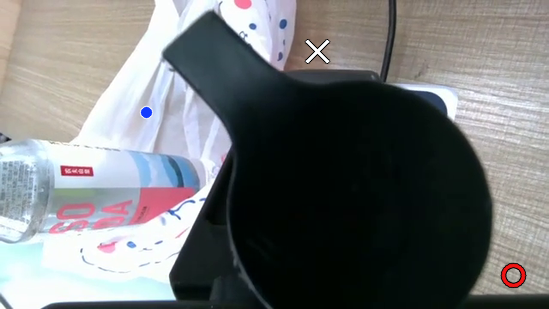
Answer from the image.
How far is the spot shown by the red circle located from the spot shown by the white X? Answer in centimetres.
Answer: 20.0 centimetres
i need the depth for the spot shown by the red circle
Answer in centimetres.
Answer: 16.1 centimetres
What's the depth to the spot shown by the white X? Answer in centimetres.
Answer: 23.6 centimetres
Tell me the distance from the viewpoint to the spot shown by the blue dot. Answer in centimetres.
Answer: 30.8 centimetres
